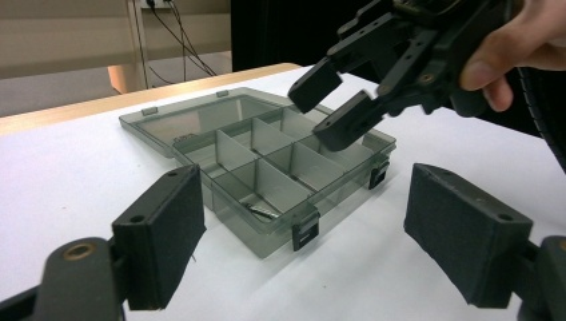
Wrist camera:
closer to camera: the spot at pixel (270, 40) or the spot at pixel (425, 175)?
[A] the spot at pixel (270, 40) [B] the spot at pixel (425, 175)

[B] the spot at pixel (425, 175)

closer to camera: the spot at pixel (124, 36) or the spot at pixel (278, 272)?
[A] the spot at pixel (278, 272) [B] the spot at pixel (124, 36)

[A] the spot at pixel (278, 272)

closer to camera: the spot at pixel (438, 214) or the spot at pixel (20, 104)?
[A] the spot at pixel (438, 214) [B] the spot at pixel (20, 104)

[A] the spot at pixel (438, 214)

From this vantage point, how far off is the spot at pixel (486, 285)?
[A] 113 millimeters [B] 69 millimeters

[B] 69 millimeters

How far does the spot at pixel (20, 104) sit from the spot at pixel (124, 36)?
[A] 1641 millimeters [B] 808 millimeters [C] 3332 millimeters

[B] 808 millimeters

